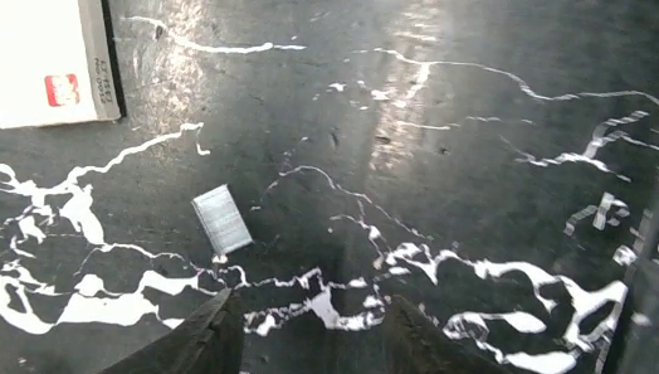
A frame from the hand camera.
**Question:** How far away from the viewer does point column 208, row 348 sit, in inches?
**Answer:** 4.1

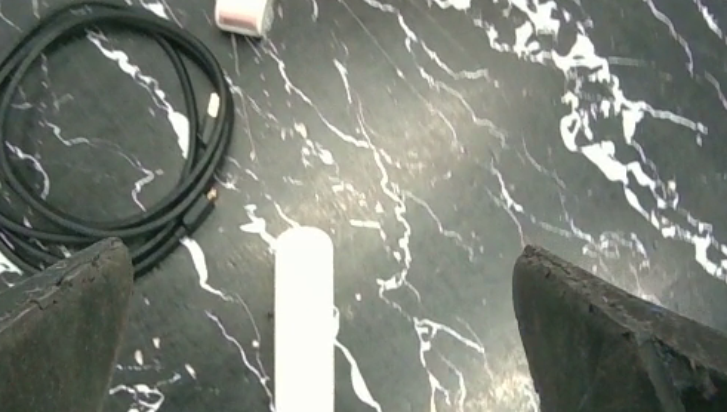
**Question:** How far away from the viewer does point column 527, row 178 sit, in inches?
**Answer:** 15.0

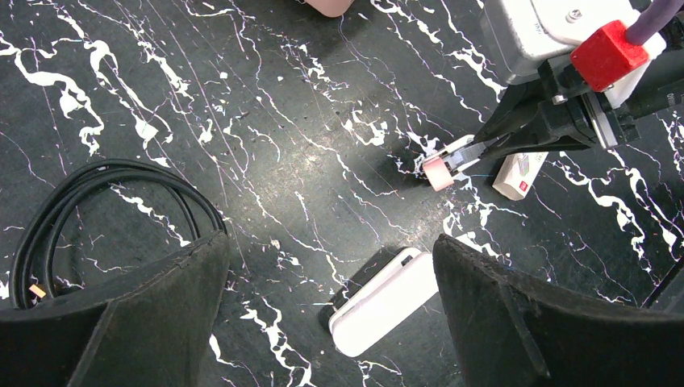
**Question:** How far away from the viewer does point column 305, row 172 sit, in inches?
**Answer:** 12.2

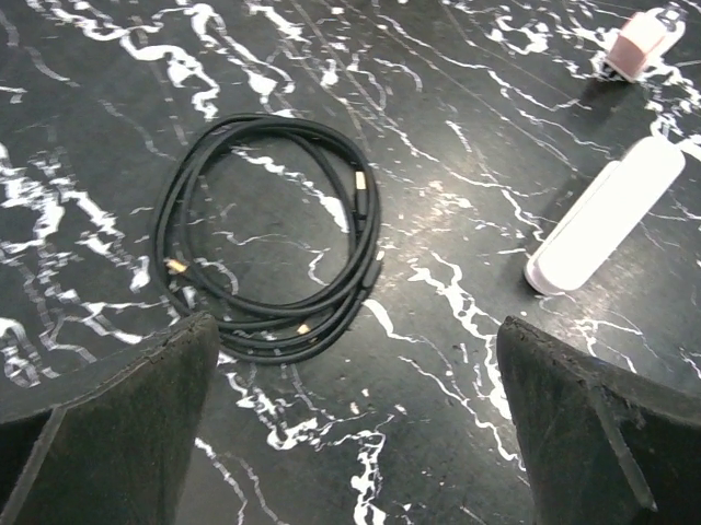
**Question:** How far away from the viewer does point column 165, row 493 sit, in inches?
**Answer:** 4.4

